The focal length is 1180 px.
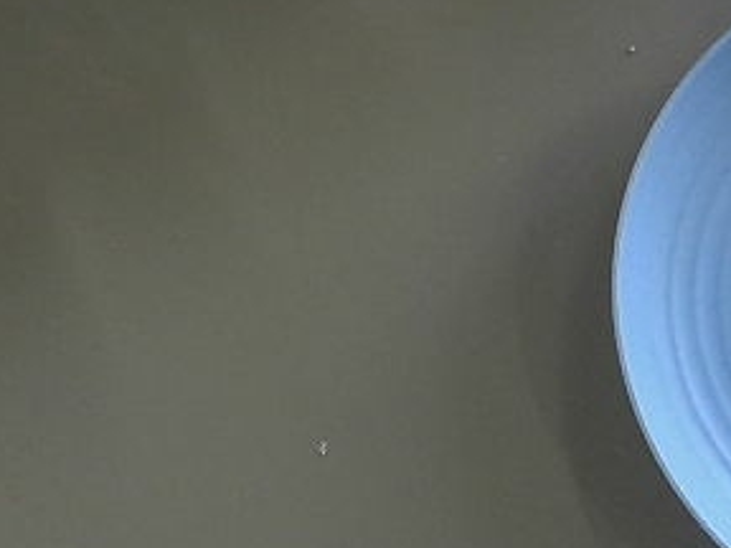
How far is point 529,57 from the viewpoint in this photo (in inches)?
15.99

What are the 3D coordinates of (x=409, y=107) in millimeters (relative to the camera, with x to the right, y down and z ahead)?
(15, -58, 408)

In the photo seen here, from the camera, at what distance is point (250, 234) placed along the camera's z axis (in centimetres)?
40.9

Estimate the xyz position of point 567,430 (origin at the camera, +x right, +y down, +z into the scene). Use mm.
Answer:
(67, 52, 390)

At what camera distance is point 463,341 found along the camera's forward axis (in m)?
0.397

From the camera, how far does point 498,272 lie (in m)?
0.398

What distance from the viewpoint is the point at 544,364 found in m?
0.393

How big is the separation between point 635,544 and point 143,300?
0.184 m

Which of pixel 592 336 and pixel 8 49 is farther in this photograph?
pixel 8 49

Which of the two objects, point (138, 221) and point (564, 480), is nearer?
point (564, 480)

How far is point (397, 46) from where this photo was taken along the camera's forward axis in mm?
412

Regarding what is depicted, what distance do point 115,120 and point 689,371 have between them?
21.4 centimetres

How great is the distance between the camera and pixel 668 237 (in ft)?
1.259

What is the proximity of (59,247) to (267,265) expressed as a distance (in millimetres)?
72

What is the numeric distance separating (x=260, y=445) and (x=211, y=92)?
12.3 cm

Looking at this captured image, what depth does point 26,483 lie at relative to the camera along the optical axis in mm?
407

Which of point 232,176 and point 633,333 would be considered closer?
point 633,333

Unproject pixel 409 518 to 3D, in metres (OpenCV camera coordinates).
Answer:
(0.015, 0.081, 0.391)

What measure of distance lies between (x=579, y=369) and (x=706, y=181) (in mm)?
76

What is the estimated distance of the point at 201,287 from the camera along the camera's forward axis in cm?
40.9

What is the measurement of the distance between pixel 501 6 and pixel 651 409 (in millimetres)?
149
